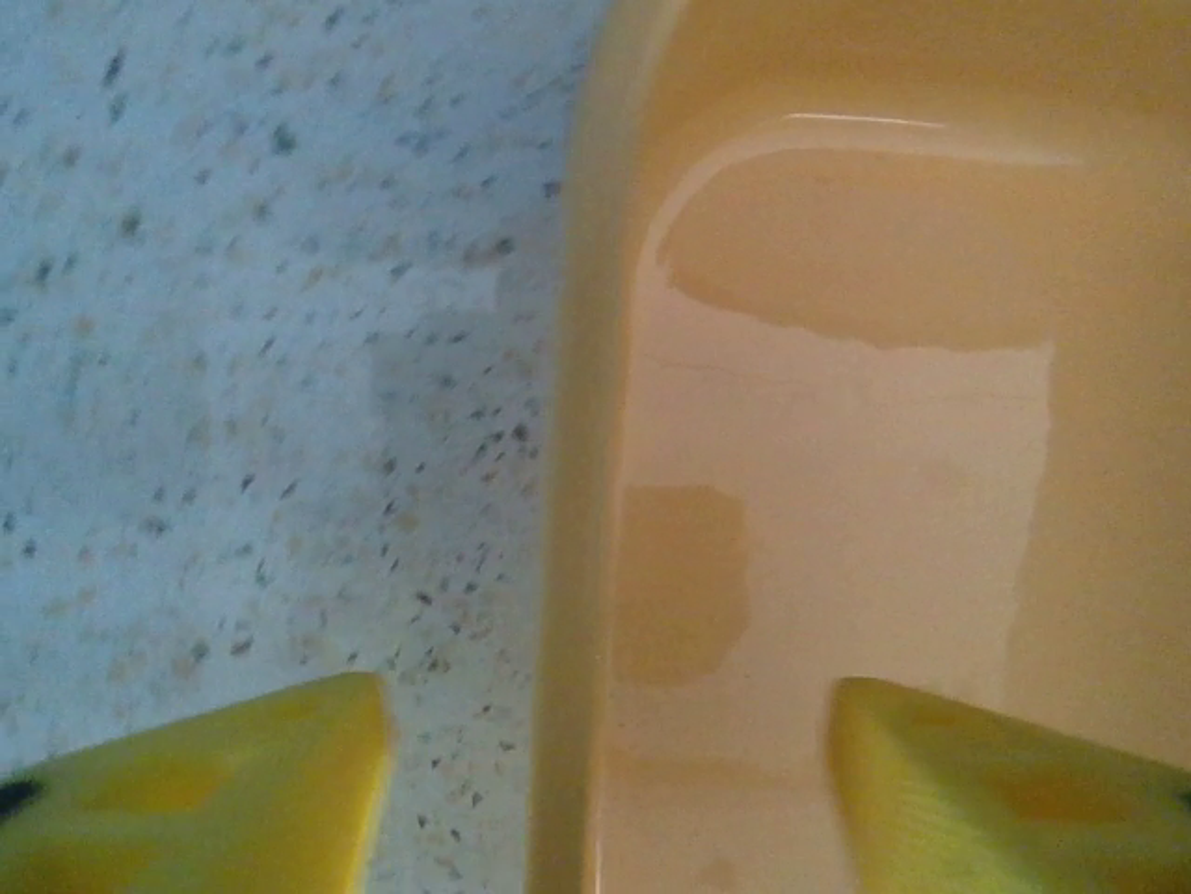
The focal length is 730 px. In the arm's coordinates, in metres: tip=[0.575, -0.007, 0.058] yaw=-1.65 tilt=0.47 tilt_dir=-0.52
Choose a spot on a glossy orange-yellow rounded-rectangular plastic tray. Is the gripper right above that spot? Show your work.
Glossy orange-yellow rounded-rectangular plastic tray: pixel (875, 468)
Going straight down, the gripper lands at: (563, 628)
Error right in the picture ≈ 0.059 m
Error up in the picture ≈ 0.028 m
Picture right, in the arm's axes = (cos(yaw), sin(yaw)) = (cos(-1.65), sin(-1.65)) = (-0.079, -0.997)
Picture up, in the arm's axes = (-sin(yaw), cos(yaw)) = (0.997, -0.079)
Move = error right × picture right + error up × picture up = 0.059 × (-0.079, -0.997) + 0.028 × (0.997, -0.079) = (0.023, -0.061) m
Target = tip + move = (0.575, -0.007) + (0.023, -0.061) = (0.598, -0.068) m
Length of the move = √(0.023² + (-0.061)²) = 0.065 m
Lined up (within 0.02 m)? 0.065 ≥ 0.02, so no
